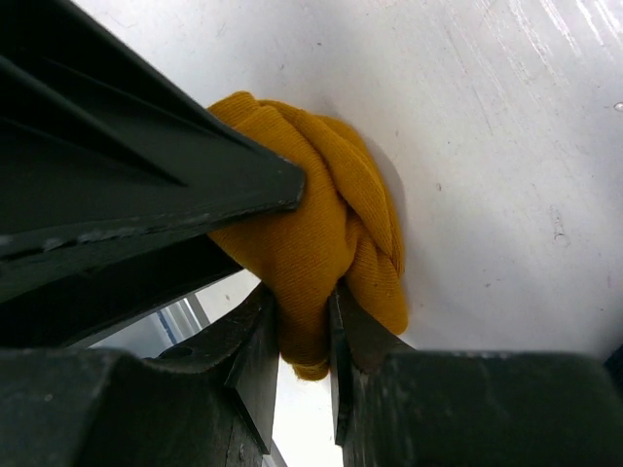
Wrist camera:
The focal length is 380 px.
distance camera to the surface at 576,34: 8 cm.
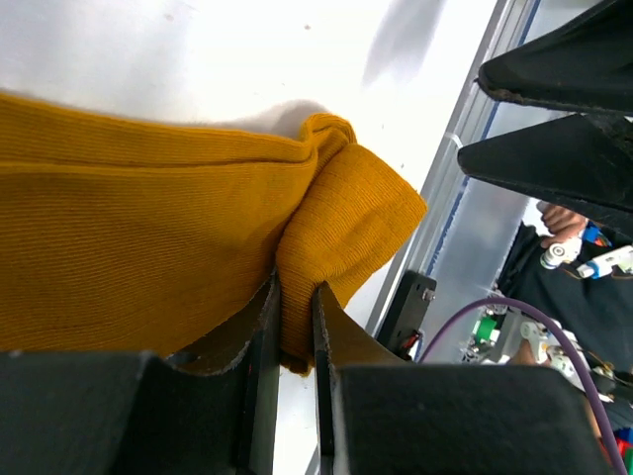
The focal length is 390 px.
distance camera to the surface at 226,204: 12 cm.
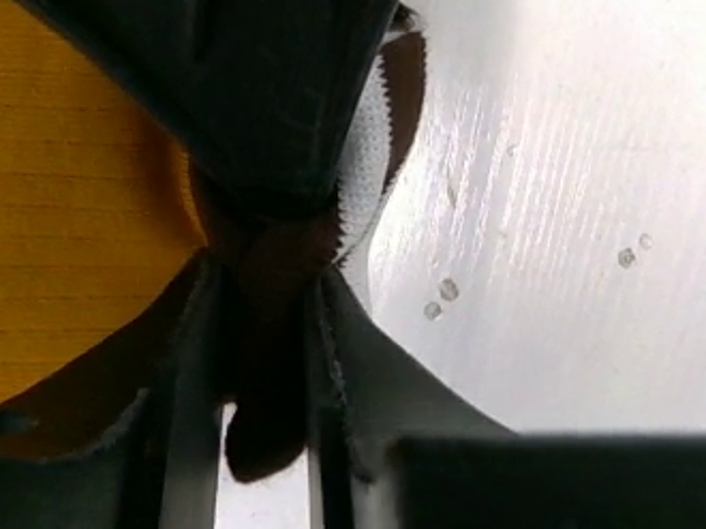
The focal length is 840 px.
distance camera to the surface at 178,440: 8 cm.
